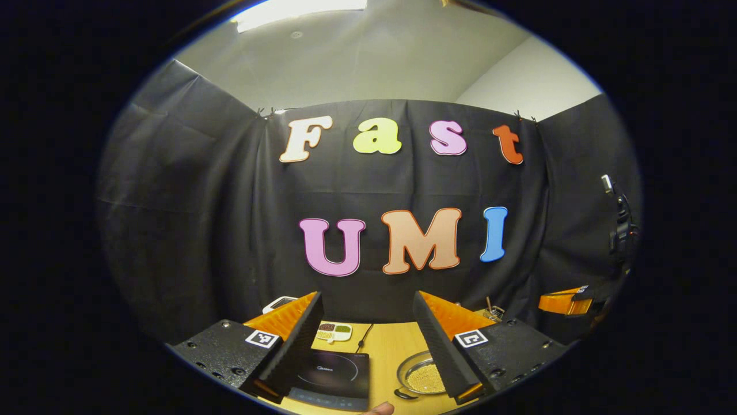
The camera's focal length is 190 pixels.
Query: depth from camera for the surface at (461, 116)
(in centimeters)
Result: 74.6 cm.
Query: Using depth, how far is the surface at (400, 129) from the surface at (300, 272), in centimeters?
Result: 88.4 cm.
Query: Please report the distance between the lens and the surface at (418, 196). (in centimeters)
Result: 73.4 cm.
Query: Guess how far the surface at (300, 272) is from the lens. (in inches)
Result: 30.2 in.
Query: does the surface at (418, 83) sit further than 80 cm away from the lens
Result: Yep.
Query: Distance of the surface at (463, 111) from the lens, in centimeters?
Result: 74.8 cm.
